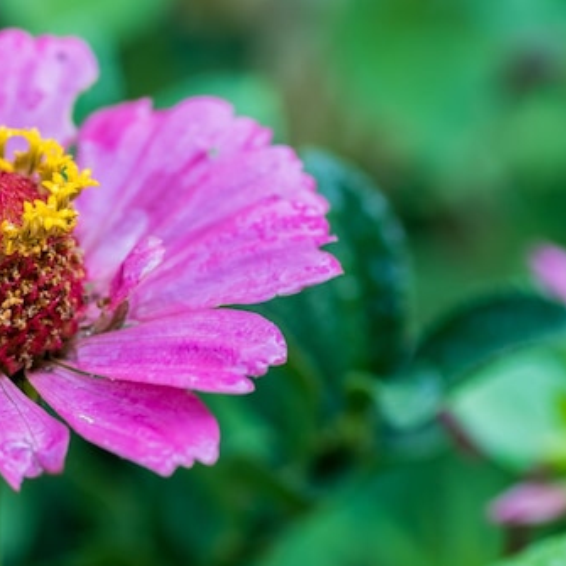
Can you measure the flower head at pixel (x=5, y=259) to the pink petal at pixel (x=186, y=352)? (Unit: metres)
0.028
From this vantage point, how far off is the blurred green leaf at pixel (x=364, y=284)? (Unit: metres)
0.208
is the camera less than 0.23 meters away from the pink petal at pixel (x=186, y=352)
yes
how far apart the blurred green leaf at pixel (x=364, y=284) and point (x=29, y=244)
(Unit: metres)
0.036
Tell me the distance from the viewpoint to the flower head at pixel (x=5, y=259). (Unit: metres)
0.195
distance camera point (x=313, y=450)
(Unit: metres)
0.209
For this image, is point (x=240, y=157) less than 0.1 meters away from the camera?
no
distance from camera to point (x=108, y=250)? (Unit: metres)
0.202
